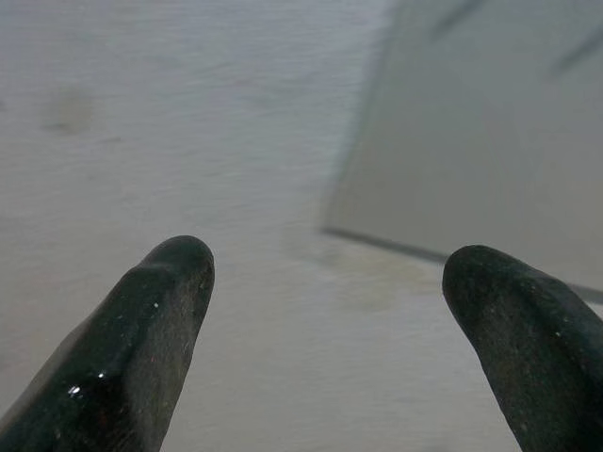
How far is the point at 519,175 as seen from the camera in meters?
0.212

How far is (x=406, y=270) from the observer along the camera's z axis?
0.786ft

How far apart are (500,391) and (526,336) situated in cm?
1.7

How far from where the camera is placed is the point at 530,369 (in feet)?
0.225

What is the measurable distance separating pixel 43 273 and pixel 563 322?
260 millimetres

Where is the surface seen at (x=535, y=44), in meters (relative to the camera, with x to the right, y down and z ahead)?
(0.109, -0.085, 0.184)

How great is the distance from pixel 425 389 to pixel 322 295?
0.388ft

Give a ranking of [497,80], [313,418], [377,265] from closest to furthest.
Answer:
[497,80]
[377,265]
[313,418]

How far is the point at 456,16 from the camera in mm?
178

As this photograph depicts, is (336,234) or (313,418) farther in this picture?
(313,418)

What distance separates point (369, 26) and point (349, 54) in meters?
0.015

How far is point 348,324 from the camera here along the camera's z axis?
258 mm

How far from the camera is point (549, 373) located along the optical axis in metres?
0.064

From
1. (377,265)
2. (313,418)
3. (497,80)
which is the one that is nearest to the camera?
(497,80)

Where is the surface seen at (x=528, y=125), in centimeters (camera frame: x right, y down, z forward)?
(11.5, -5.1, 20.0)

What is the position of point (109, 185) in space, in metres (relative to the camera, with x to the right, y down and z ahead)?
(-0.107, -0.021, 0.208)

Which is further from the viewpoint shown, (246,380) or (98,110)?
(246,380)

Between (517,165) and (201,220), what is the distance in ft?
0.581

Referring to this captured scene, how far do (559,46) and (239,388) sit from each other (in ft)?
0.924

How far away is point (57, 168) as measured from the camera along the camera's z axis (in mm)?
203

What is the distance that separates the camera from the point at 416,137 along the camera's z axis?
20.2cm

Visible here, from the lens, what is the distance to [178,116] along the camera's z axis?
19.4 centimetres

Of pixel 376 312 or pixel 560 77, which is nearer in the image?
pixel 560 77
